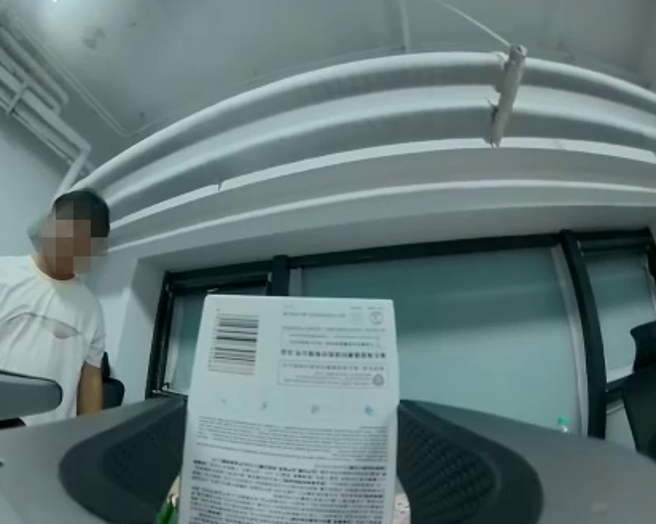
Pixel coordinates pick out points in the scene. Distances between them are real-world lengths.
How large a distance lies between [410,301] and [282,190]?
2.791 feet

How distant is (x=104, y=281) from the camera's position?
1293mm

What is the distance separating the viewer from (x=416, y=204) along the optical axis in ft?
3.48

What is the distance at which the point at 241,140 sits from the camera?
0.92m

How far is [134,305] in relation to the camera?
1206 mm

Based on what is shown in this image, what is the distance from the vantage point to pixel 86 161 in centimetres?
163.0

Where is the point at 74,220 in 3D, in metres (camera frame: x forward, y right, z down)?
(0.471, -0.732, -0.146)

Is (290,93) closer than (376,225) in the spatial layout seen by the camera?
Yes

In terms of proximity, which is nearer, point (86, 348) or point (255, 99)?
point (86, 348)

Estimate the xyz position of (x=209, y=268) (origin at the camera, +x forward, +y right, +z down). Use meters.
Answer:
(1.472, -0.786, 0.033)

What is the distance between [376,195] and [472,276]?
65.5 cm

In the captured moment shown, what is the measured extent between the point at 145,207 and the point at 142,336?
32.80 inches

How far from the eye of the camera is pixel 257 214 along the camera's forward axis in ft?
3.98

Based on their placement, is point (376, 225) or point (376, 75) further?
point (376, 225)

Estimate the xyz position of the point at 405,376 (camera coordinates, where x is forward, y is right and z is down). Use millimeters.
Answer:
(1085, 389, 545)

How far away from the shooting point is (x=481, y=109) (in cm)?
77.1

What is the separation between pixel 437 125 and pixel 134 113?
253.3 cm

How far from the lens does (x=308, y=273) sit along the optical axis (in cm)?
138.7

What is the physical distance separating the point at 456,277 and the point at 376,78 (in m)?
0.98

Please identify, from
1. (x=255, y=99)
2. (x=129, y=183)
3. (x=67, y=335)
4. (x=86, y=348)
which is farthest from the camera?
(x=129, y=183)

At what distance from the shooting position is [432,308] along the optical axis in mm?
1184

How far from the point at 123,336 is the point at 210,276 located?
68.2cm

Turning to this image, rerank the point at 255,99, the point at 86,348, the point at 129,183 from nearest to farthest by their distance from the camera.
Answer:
the point at 86,348, the point at 255,99, the point at 129,183
